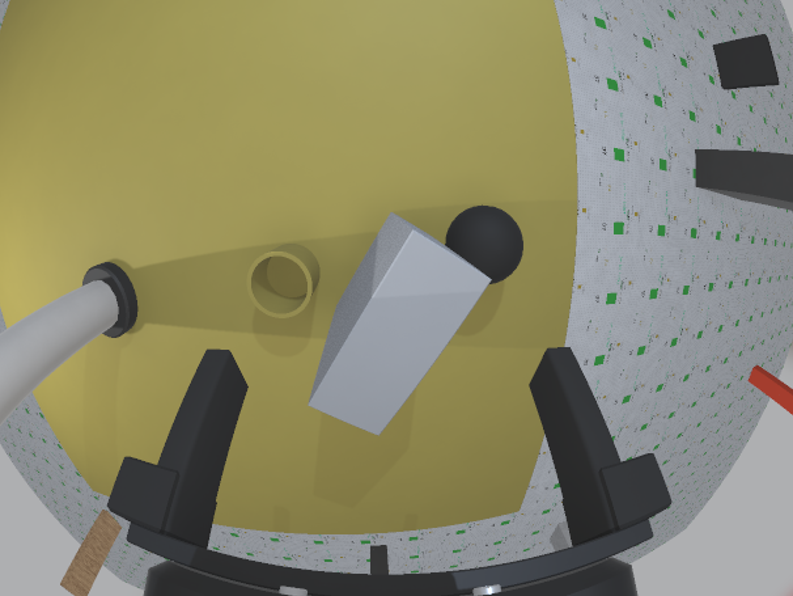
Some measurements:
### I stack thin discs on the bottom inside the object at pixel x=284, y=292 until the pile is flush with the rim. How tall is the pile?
4.1cm

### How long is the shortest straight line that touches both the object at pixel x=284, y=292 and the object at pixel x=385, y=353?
2.4cm

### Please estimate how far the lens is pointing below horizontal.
71 degrees

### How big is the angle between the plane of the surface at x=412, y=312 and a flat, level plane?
0 degrees

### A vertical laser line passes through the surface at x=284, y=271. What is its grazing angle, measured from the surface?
90 degrees

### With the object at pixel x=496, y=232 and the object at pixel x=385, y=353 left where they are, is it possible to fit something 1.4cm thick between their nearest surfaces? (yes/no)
no

